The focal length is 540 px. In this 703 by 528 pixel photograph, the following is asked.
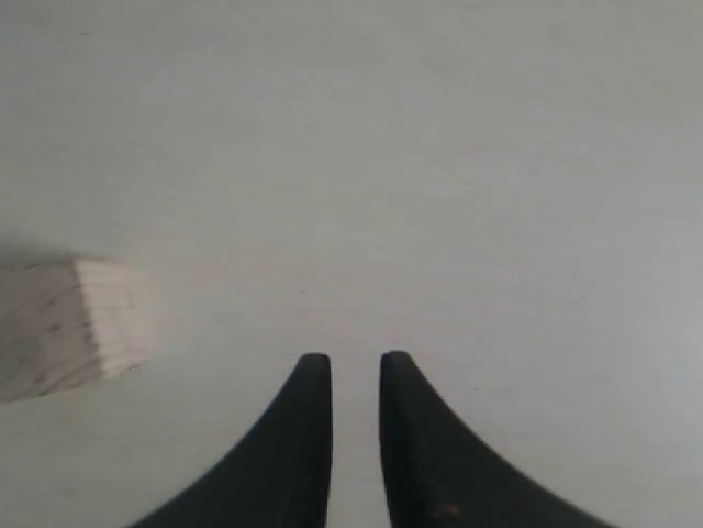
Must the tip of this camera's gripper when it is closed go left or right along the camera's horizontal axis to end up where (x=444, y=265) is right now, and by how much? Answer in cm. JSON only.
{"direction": "right", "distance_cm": 4.5}

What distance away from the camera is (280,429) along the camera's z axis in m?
0.084

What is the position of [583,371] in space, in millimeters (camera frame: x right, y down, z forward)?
(116, 63, 270)

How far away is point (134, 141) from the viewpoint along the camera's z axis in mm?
260

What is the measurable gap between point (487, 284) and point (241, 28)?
0.576 ft

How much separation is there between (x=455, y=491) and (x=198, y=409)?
0.211 m

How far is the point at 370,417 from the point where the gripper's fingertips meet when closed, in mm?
149

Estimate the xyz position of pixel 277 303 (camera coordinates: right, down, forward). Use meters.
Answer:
(-0.035, 0.029, 0.260)

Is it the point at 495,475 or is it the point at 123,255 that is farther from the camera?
the point at 123,255

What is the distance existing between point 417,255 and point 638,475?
0.502 feet

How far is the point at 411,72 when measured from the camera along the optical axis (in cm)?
27.5

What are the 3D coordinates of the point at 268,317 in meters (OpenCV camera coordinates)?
(-0.039, 0.036, 0.260)

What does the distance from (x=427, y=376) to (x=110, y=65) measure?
214 mm

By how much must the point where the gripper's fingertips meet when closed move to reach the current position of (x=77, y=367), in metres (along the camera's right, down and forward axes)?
(-0.103, 0.013, 0.084)

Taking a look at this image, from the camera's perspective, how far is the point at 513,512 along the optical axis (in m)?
0.062

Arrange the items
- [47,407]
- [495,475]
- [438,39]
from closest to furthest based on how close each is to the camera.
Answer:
1. [495,475]
2. [47,407]
3. [438,39]

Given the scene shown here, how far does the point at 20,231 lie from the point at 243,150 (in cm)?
10.9

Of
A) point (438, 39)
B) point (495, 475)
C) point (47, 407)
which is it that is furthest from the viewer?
point (438, 39)

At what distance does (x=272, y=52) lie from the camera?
0.882 feet

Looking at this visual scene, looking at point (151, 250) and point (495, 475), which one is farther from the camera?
point (151, 250)

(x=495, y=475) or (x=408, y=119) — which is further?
(x=408, y=119)

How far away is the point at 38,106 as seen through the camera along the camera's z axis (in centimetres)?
25.7

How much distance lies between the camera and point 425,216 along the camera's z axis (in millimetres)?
270

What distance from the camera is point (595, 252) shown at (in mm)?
275

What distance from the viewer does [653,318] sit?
27.5 centimetres

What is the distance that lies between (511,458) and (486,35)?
21.1 centimetres

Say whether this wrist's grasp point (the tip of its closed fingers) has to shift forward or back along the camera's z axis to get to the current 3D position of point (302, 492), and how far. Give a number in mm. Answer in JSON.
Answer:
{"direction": "back", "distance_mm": 52}
